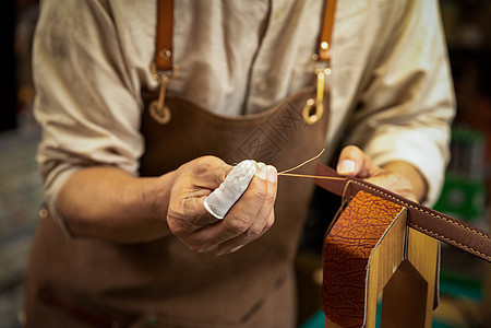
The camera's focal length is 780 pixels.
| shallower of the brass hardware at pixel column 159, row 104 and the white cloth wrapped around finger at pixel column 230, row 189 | the white cloth wrapped around finger |
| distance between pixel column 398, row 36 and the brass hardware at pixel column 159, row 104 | 29.3 cm |
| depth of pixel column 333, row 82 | 92.5 cm |
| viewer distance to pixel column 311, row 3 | 87.3 cm |
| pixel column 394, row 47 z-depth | 92.7 cm |
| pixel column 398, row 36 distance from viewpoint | 92.0 cm |
